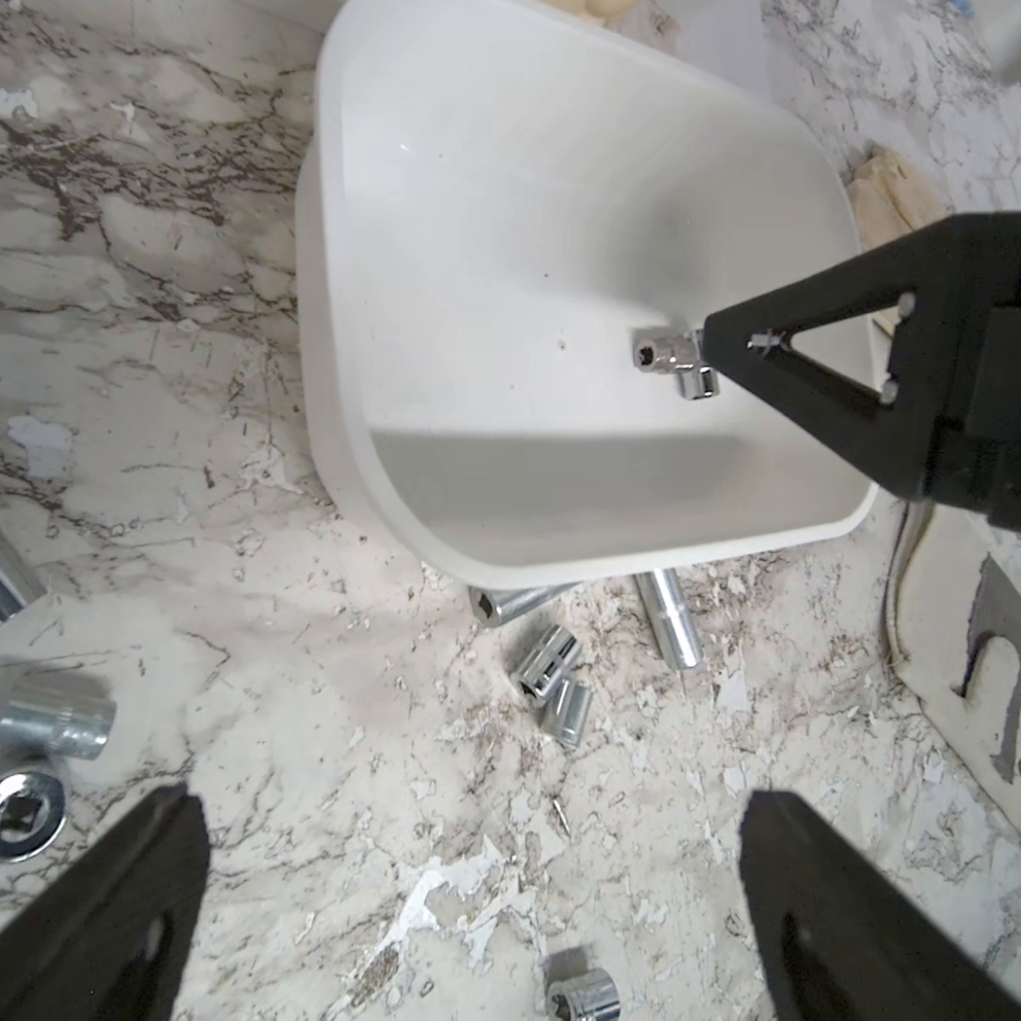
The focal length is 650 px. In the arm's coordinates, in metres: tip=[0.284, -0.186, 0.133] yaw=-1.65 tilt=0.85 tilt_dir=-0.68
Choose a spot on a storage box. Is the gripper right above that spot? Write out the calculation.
Storage box: at (326, 157)
Where the gripper would land: (248, 702)
Error right in the picture ≈ -0.008 m (measured parallel to the ground, though from here the point appears right of the landing spot)
Error up in the picture ≈ 0.127 m
Picture right, in the arm's axes = (cos(yaw), sin(yaw)) = (cos(-1.65), sin(-1.65)) = (-0.079, -0.997)
Picture up, in the arm's axes = (-sin(yaw), cos(yaw)) = (0.997, -0.079)
Move = error right × picture right + error up × picture up = -0.008 × (-0.079, -0.997) + 0.127 × (0.997, -0.079) = (0.127, -0.002) m
Goal = tip + move = (0.284, -0.186) + (0.127, -0.002) = (0.411, -0.188) m
Distance to move = √(0.127² + (-0.002)²) = 0.127 m
Lined up (within 0.02 m)? 0.127 ≥ 0.02, so no
